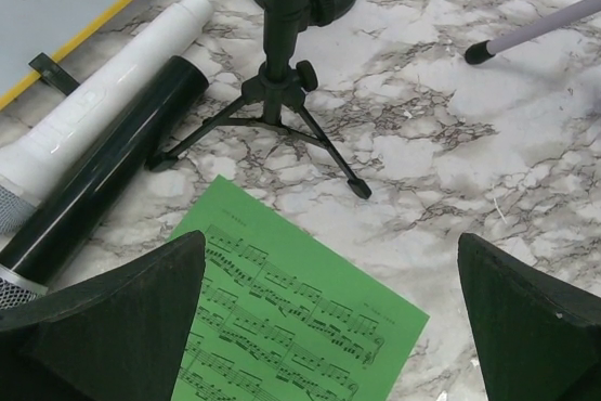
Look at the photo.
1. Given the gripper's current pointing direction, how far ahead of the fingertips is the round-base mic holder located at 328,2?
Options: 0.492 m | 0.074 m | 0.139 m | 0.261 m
0.139 m
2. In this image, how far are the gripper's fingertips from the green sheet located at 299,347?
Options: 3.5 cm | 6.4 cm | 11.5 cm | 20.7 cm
20.7 cm
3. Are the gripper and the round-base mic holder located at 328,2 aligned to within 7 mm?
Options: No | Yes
No
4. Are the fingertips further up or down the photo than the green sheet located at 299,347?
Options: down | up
up
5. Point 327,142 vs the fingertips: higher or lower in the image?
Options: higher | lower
higher
